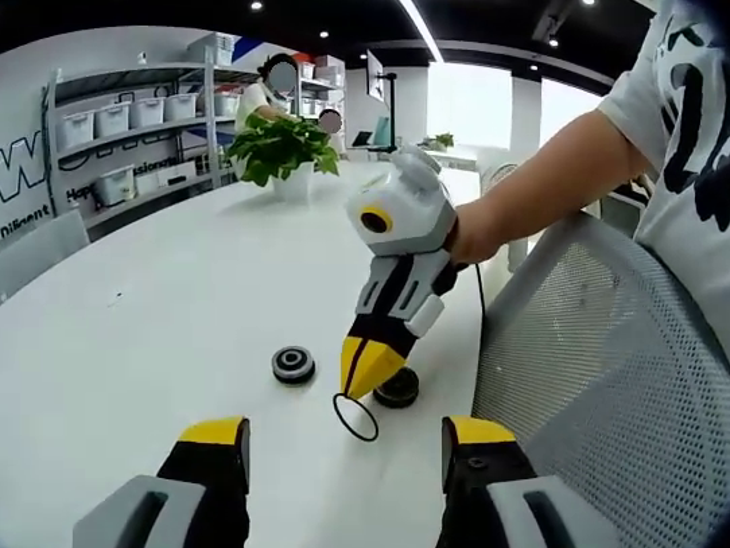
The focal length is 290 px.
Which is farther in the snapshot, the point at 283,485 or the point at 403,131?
the point at 403,131

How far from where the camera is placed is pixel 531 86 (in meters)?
3.869

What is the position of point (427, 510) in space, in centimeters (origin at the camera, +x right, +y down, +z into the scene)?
(4.7, 17.1, 15.0)

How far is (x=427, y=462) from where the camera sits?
0.620ft

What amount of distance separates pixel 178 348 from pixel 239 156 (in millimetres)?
684

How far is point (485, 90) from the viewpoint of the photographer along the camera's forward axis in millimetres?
4268

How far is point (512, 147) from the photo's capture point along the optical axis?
453.0 cm

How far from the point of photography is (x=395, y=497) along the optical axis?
16.2 cm

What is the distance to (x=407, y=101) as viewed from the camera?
4.858 metres

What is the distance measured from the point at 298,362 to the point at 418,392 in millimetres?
118

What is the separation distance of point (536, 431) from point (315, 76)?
4.812 meters

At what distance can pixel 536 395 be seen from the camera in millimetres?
223

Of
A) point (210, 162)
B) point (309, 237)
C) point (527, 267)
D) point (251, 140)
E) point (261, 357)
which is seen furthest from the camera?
point (210, 162)

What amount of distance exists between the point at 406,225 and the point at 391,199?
0.023 metres

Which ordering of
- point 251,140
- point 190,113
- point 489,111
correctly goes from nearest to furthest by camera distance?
point 251,140
point 190,113
point 489,111

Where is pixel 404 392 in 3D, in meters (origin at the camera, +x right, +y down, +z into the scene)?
(0.036, 0.105, 0.236)

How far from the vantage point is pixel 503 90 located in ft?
13.577

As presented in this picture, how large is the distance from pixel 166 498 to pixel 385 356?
16.8 cm

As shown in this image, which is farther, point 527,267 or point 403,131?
point 403,131

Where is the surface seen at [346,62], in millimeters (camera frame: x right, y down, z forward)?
(-337, -4332, 4648)

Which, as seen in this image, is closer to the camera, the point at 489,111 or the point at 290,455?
the point at 290,455

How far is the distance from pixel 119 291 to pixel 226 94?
8.621 ft

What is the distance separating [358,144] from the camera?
2146 mm
